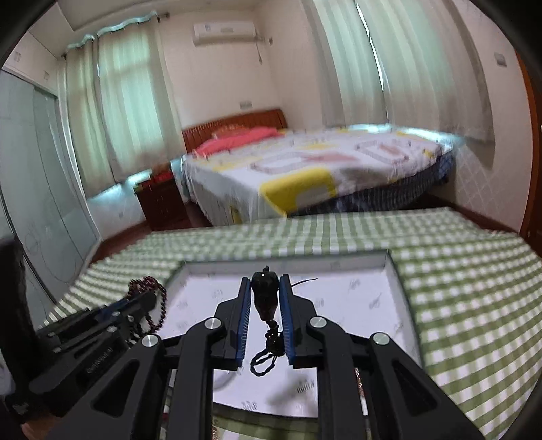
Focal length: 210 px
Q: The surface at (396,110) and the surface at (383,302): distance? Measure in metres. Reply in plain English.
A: The segment joining the surface at (396,110) and the surface at (383,302) has a length of 1.64 meters.
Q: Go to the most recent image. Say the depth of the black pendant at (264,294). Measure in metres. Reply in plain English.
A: The black pendant at (264,294) lies at roughly 0.12 meters from the camera.
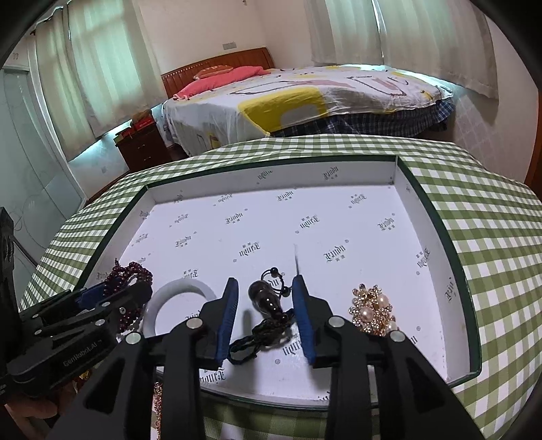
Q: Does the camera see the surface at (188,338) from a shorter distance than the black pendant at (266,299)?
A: Yep
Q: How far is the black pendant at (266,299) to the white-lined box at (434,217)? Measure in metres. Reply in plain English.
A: distance from the black pendant at (266,299) to the white-lined box at (434,217) is roughly 0.14 meters
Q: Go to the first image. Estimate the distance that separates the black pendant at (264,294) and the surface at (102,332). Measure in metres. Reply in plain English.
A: The actual distance between the black pendant at (264,294) and the surface at (102,332) is close to 0.11 meters.
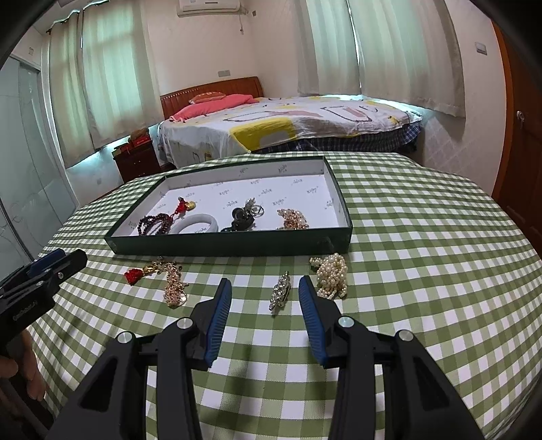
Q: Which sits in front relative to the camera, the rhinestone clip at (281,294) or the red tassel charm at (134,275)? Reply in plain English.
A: In this photo, of the rhinestone clip at (281,294) and the red tassel charm at (134,275), the one closer to the camera is the rhinestone clip.
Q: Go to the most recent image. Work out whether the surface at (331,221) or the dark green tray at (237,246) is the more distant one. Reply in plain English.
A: As for the surface at (331,221) and the dark green tray at (237,246), the farther away is the surface at (331,221).
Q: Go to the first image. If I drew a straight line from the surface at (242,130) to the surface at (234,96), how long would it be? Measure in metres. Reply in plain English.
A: The estimated distance from the surface at (234,96) to the surface at (242,130) is 0.70 meters.
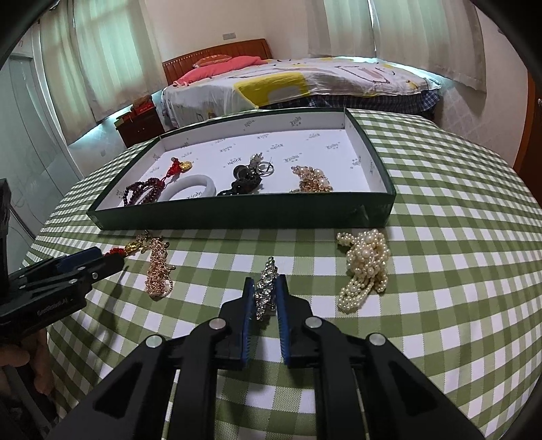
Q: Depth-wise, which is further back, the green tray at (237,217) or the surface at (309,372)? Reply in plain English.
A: Comparing the surface at (309,372) and the green tray at (237,217), the more distant object is the green tray at (237,217).
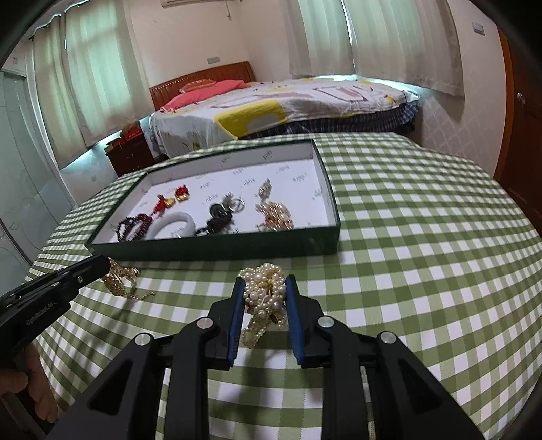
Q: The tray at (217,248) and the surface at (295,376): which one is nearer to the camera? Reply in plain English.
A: Between the tray at (217,248) and the surface at (295,376), the one closer to the camera is the surface at (295,376).
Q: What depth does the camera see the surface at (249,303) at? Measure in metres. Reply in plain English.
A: Looking through the camera, the surface at (249,303) is about 0.11 meters away.
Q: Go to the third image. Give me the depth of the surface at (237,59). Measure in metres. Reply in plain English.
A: Seen from the camera, the surface at (237,59) lies at a depth of 2.12 meters.
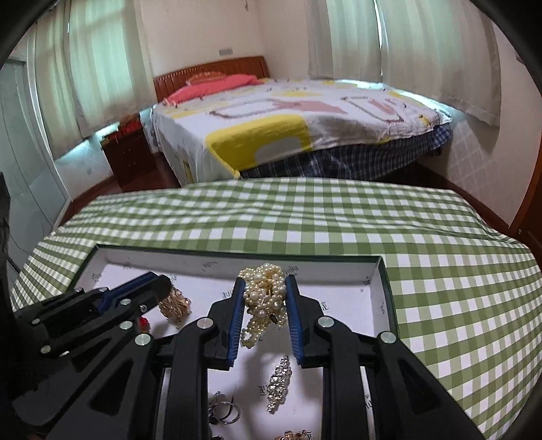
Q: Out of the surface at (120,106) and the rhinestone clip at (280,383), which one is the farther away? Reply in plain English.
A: Between the rhinestone clip at (280,383) and the surface at (120,106), the one that lies farther from the camera is the surface at (120,106).
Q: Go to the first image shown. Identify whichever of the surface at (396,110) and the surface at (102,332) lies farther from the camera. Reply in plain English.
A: Of the surface at (396,110) and the surface at (102,332), the one with the larger depth is the surface at (396,110).
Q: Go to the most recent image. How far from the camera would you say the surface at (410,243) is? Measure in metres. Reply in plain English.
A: The depth of the surface at (410,243) is 0.18 meters.
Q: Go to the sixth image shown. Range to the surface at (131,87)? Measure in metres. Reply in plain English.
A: The surface at (131,87) is at a depth of 1.41 meters.
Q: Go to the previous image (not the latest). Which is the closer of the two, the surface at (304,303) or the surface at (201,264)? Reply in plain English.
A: Comparing the surface at (304,303) and the surface at (201,264), the smaller distance from the camera belongs to the surface at (304,303).
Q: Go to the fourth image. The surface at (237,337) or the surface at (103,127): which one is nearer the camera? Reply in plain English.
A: Between the surface at (103,127) and the surface at (237,337), the nearer to the camera turns out to be the surface at (237,337).
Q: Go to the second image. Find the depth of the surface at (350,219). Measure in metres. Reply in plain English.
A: The scene depth at the surface at (350,219) is 0.18 meters.
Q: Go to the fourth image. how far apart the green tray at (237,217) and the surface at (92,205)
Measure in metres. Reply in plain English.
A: The 3D distance between the green tray at (237,217) and the surface at (92,205) comes to 0.22 meters.
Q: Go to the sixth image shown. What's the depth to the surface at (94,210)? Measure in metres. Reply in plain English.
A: From the lens, the surface at (94,210) is about 0.41 meters away.
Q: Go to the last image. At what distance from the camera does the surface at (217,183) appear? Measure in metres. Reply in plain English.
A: The photo places the surface at (217,183) at a depth of 0.36 meters.
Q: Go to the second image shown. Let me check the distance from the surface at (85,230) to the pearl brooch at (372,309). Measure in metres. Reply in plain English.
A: The distance separating the surface at (85,230) and the pearl brooch at (372,309) is roughly 0.49 meters.
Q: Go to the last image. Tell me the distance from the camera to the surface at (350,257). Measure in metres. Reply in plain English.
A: The camera's distance to the surface at (350,257) comes out to 0.16 meters.
